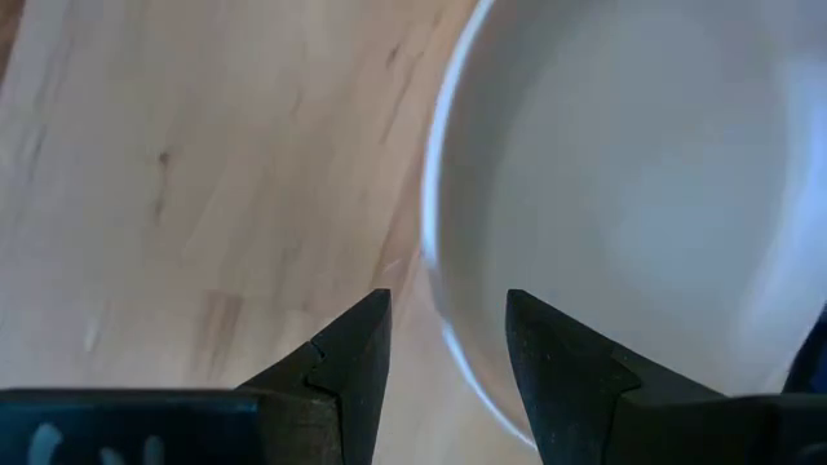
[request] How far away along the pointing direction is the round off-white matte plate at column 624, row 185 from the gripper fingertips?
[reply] roughly 4.8 centimeters
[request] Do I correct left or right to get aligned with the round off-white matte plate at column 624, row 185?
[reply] right
